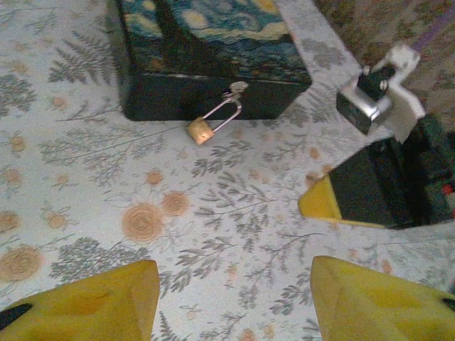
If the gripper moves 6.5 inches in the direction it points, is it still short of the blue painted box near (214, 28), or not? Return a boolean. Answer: true
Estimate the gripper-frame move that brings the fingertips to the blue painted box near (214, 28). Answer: 2.2 centimetres to the left, 8.1 centimetres up and 31.2 centimetres forward
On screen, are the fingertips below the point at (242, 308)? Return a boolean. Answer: false
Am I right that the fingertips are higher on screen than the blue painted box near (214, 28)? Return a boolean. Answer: false
